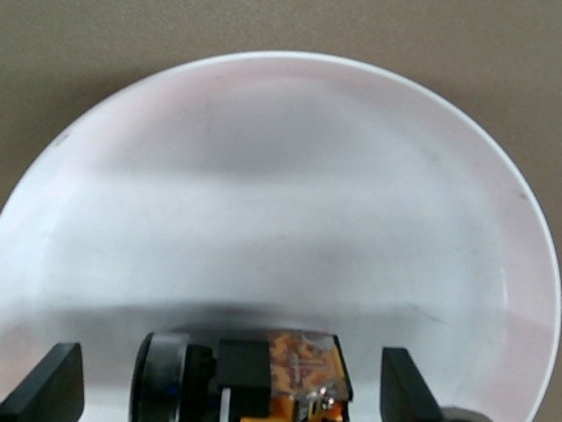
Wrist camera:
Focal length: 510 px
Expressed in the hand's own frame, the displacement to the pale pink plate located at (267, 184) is 1.0 cm to the right, 5.6 cm up and 0.8 cm forward.
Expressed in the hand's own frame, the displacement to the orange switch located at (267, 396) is 1.0 cm to the right, 0.4 cm down and 1.5 cm back.
